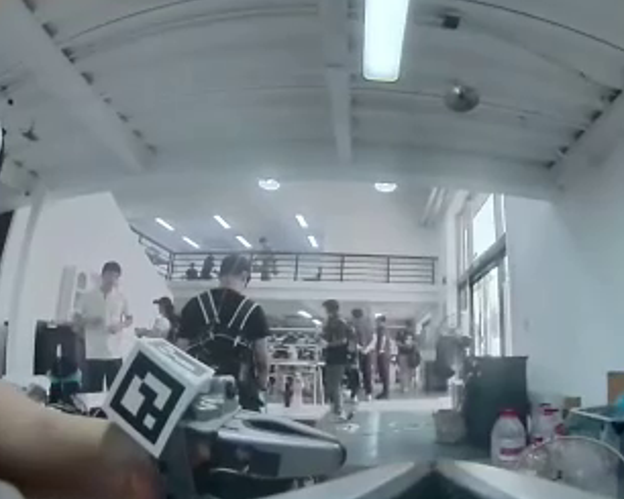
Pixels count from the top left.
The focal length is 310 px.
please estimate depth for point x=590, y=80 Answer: That's 1.40 meters.
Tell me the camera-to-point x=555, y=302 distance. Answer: The camera is 2.21 meters from point x=555, y=302.
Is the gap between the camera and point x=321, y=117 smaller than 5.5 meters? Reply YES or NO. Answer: YES.
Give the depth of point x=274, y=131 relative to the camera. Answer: Estimated at 2.71 meters.
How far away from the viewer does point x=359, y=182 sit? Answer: 2.70 meters from the camera.
